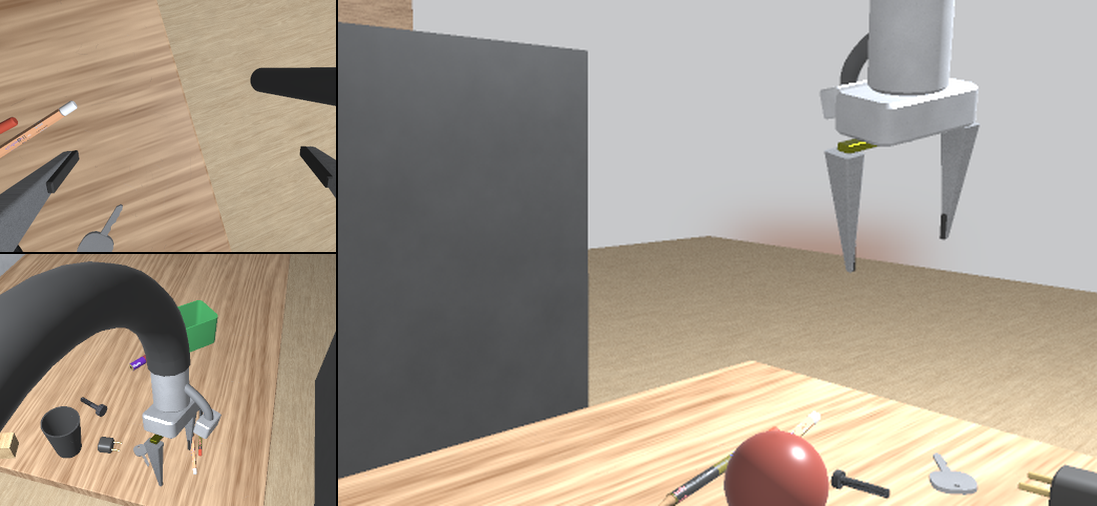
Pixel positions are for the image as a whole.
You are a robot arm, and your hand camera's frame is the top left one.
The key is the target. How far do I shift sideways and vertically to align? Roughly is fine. Jog 8 cm to the left and 14 cm down.
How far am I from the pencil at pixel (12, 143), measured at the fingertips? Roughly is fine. The gap is 17 cm.
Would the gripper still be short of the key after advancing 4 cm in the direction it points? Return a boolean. True
